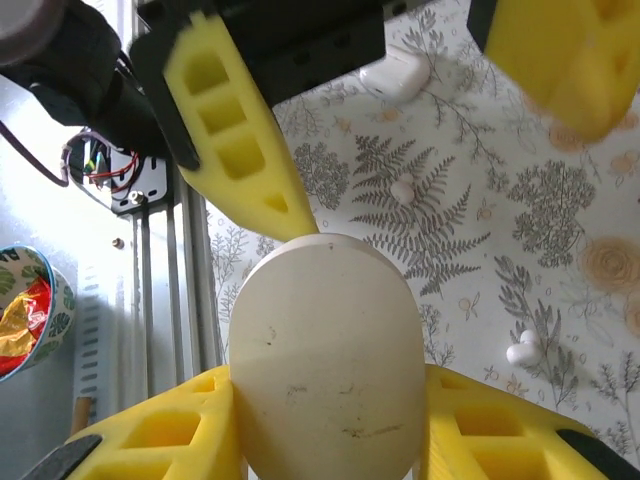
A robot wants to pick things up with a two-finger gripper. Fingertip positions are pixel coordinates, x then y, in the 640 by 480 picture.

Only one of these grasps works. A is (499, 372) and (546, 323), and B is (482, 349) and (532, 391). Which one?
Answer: A

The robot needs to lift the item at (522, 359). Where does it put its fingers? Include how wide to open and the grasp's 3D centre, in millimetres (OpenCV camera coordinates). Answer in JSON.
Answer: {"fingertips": [[501, 330], [552, 372]], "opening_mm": 41, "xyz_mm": [140, 76, 266]}

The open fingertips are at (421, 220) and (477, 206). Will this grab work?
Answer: No

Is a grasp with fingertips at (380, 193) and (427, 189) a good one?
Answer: Yes

